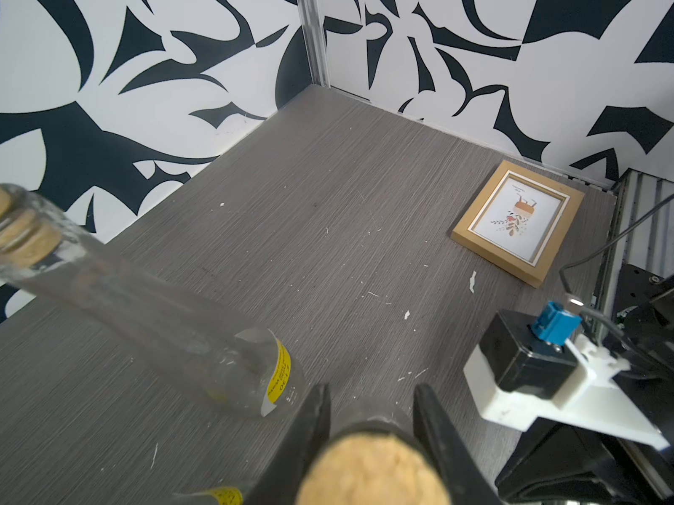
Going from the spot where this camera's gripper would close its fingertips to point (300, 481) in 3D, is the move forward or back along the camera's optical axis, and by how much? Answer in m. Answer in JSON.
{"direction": "back", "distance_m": 0.031}

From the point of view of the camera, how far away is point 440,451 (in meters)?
0.065

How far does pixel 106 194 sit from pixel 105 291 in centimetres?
49.3

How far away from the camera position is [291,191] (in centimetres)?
54.1

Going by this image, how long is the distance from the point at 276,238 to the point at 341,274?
12.9cm

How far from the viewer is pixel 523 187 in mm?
456

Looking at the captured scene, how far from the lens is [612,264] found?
1.221ft

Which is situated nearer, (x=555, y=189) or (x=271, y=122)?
(x=555, y=189)

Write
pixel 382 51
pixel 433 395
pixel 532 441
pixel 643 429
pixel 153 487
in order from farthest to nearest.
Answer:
pixel 382 51 → pixel 153 487 → pixel 532 441 → pixel 643 429 → pixel 433 395

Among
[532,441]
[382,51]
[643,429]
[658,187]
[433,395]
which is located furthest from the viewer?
[382,51]

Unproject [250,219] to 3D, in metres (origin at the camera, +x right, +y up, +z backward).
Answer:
(-0.149, 0.055, -0.518)

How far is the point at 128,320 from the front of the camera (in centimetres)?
15.4

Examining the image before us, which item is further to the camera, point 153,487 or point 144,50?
point 144,50

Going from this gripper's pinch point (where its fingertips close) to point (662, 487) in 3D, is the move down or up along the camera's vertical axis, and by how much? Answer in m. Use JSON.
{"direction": "down", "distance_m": 0.058}

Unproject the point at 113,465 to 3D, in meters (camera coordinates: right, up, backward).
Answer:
(-0.248, -0.223, -0.356)

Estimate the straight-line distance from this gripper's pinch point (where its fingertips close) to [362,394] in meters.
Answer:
0.280

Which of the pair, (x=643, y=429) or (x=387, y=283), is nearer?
(x=643, y=429)

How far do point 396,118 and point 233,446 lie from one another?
2.004 feet

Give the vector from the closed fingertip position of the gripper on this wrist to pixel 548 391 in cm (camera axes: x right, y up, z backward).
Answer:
(9.0, -1.5, -3.1)

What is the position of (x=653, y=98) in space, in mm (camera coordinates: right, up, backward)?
(491, 225, -380)

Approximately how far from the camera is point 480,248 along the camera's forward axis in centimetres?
41.0

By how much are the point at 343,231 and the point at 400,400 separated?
0.252 meters

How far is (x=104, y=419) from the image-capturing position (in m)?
0.383

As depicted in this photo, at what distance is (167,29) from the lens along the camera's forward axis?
1.596ft

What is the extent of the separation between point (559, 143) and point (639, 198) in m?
0.160

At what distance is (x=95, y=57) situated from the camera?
441 millimetres

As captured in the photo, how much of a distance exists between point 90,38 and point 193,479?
556 millimetres
